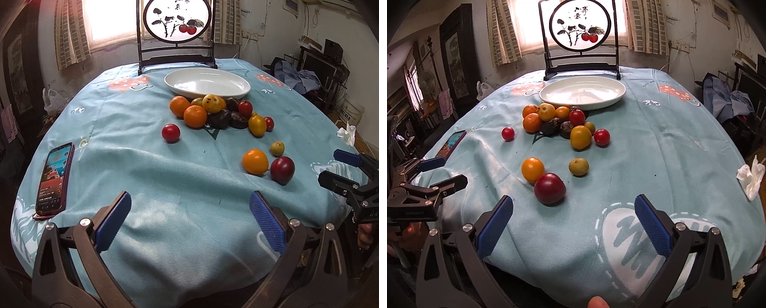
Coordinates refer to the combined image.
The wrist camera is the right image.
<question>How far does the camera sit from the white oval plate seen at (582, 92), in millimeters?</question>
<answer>438 mm.</answer>
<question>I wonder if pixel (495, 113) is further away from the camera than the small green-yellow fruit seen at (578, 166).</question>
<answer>Yes.</answer>
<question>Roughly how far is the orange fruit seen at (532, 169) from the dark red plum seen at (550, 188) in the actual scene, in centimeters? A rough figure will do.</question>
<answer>5 cm.</answer>
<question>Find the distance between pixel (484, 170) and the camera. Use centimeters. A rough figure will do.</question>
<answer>22 cm.</answer>
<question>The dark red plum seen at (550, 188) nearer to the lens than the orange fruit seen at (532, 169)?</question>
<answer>Yes.</answer>
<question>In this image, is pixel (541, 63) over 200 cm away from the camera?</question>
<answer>No.</answer>
